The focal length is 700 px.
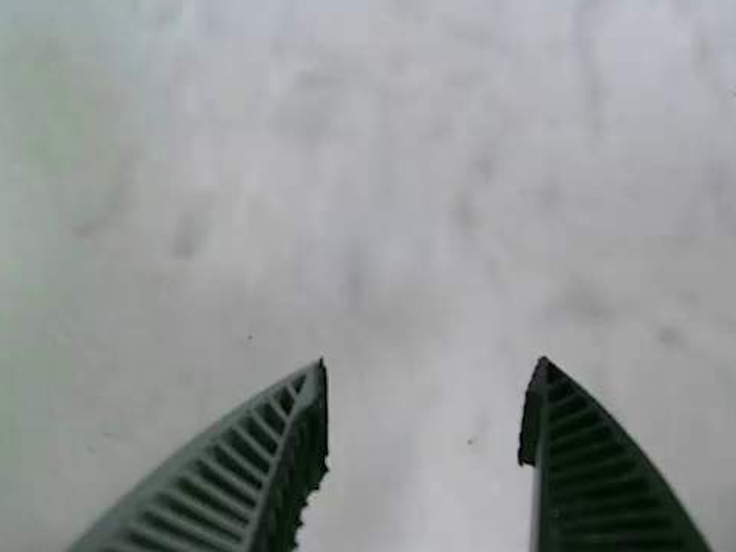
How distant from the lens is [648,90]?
160 mm

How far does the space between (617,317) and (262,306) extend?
0.083 meters

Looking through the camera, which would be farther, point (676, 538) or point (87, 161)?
point (87, 161)

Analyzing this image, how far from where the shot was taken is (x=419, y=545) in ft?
0.520

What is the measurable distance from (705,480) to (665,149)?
0.238ft

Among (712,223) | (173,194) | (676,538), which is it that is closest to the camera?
(676,538)

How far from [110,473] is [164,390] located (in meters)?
0.024

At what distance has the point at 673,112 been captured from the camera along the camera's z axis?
15.9cm

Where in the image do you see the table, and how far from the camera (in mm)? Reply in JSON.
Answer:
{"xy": [339, 121], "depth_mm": 171}

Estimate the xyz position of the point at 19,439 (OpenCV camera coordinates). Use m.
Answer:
(-0.088, 0.041, 0.177)

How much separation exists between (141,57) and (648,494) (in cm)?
15.6

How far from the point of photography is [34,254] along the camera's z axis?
0.182 meters

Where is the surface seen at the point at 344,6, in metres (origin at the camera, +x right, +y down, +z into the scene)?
(-0.006, -0.067, 0.174)

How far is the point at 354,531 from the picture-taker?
161 mm

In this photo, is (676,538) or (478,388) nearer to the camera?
(676,538)

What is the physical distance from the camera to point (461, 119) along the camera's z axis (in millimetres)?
166

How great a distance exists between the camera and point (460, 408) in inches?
6.29

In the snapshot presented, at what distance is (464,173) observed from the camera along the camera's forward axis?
16.5cm
